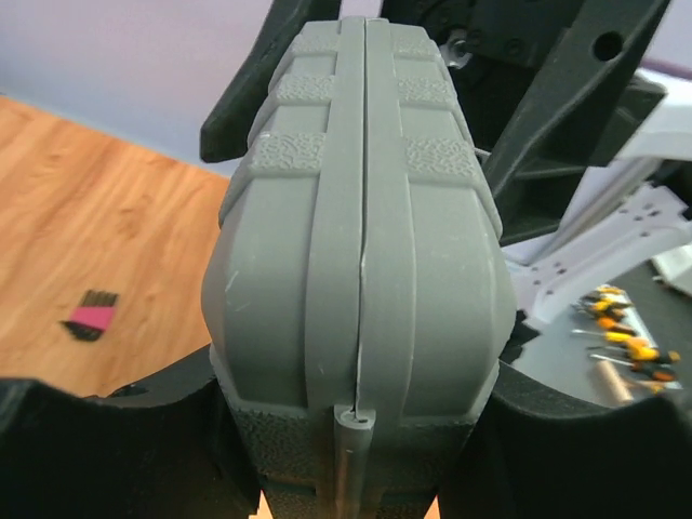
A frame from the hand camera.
Is the spot at pixel (x=154, y=294) or is the spot at pixel (x=79, y=330) the farther one from the camera? the spot at pixel (x=154, y=294)
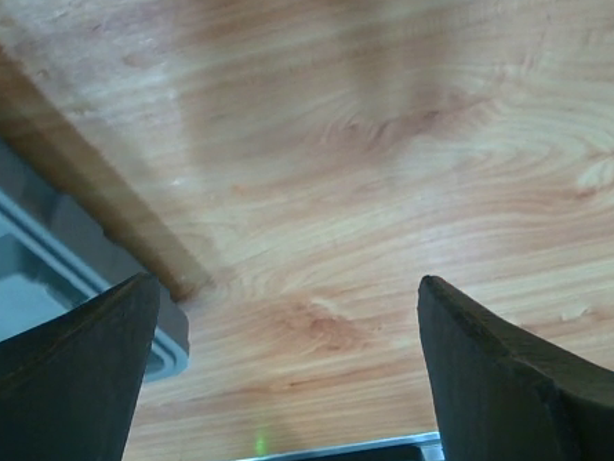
Is the spot at pixel (x=135, y=185) or is the spot at pixel (x=409, y=322) the farther one from the camera? the spot at pixel (x=409, y=322)
